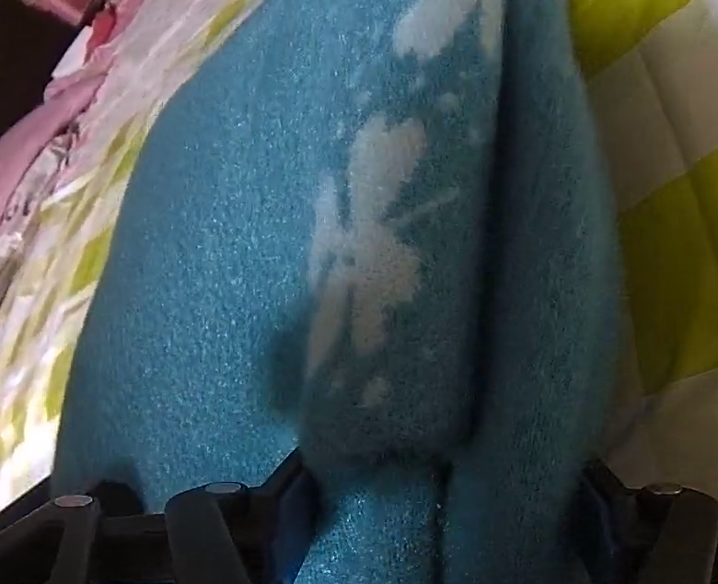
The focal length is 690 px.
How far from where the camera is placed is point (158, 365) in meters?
0.19

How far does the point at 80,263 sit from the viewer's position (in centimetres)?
55.6

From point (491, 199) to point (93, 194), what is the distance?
0.63 m

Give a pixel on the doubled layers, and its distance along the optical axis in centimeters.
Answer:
(407, 227), 13.4 centimeters

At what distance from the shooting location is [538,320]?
126 mm

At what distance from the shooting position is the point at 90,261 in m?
0.55

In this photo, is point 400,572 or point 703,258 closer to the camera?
point 400,572

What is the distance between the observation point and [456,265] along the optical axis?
13.0cm

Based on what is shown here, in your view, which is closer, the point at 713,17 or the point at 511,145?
the point at 511,145

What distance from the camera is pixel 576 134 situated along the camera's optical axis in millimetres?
140

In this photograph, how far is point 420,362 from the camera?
124 mm

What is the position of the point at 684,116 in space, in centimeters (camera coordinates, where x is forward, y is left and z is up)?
(16.8, -8.7, 4.8)

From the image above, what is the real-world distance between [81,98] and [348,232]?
1130mm

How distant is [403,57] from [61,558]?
0.399 ft

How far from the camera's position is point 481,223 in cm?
13.4

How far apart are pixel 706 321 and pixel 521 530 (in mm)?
72

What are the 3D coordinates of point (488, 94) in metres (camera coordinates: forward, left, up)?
(0.141, -0.027, 0.042)

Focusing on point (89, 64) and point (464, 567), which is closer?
point (464, 567)
